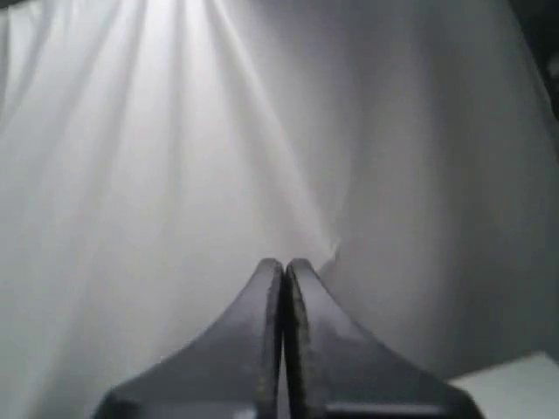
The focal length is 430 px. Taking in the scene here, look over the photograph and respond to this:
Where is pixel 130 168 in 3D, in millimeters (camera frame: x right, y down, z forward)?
(-302, -47, 879)

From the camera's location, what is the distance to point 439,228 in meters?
0.833

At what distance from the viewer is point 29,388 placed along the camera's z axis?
0.907m

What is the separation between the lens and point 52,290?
0.893m

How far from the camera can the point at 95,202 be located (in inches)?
34.98

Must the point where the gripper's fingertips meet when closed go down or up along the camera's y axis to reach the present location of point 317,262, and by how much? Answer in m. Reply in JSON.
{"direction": "down", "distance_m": 0.103}

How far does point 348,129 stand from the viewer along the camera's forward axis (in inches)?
32.89

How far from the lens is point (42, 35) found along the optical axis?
93.9cm

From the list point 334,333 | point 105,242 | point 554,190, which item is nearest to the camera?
point 334,333

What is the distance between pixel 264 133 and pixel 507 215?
48.6 cm

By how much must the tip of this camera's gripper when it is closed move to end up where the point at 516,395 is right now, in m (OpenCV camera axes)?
(0.320, 0.243, 0.467)

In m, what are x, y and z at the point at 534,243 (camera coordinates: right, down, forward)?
(0.479, 0.097, 0.813)

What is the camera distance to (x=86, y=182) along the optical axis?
894 mm

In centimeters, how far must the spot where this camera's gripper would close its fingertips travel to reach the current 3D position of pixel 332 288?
76.1

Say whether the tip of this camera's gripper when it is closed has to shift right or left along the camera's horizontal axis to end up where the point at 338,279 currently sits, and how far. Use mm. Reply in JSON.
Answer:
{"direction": "right", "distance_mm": 117}

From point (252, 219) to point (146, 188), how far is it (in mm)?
227

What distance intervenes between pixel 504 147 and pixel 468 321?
0.340 m

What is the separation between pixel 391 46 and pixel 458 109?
6.88 inches

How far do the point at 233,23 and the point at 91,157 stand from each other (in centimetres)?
40.0

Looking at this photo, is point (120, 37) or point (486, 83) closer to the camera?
point (486, 83)

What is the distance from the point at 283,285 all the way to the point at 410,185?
774 mm

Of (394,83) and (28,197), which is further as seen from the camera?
(28,197)

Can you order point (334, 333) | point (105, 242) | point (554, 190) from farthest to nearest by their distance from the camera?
1. point (105, 242)
2. point (554, 190)
3. point (334, 333)

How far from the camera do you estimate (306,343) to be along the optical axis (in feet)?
0.240

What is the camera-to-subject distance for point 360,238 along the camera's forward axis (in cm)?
84.6

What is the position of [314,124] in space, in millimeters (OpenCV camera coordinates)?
(69, -132, 838)
